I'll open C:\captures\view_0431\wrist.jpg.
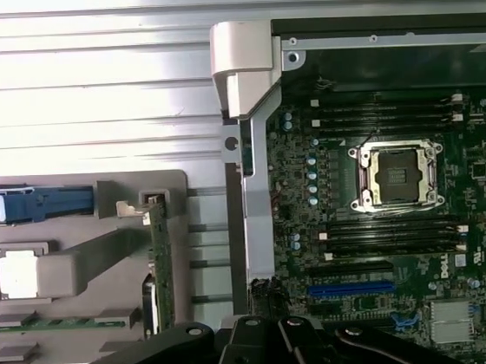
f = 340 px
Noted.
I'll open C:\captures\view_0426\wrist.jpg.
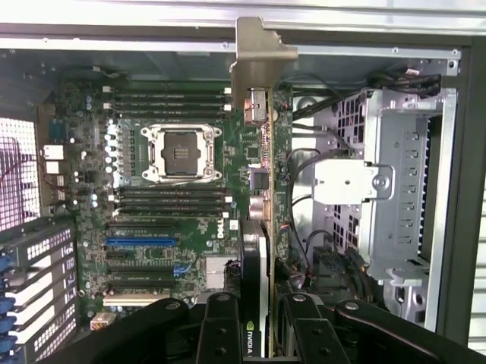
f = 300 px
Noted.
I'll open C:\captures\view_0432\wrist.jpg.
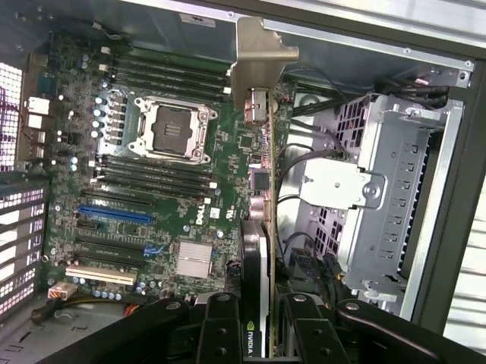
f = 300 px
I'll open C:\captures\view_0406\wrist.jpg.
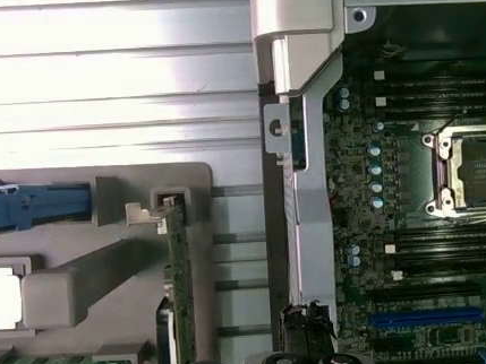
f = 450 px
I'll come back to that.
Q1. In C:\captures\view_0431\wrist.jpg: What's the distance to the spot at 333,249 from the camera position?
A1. 35.3 cm or so.

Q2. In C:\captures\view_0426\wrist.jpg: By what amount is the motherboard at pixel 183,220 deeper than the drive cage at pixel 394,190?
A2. I'd say 7.8 cm.

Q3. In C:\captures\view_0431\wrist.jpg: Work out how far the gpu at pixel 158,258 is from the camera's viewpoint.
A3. About 29.7 cm from the camera.

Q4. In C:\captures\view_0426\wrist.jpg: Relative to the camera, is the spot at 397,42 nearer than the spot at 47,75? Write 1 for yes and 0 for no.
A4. 1

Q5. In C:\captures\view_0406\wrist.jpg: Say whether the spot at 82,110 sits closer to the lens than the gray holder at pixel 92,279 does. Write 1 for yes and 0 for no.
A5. 0

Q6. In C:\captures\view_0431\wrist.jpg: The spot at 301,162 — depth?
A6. I'd say 35.6 cm.

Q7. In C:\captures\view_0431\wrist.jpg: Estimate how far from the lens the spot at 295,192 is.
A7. Roughly 35.7 cm from the viewpoint.

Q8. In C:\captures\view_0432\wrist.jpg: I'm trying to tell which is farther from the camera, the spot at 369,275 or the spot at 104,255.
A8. The spot at 104,255 is farther.

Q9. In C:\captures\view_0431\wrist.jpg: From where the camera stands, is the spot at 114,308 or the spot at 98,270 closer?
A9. The spot at 98,270 is closer to the camera.

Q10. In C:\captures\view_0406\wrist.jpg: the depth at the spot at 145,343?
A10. It's about 37.5 cm away.

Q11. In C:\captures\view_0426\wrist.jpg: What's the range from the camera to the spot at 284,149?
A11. It's 39.3 cm away.

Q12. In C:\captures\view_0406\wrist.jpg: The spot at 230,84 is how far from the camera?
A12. 37.5 cm.

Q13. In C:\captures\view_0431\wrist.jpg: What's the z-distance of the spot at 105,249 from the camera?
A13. Its depth is about 29.9 cm.

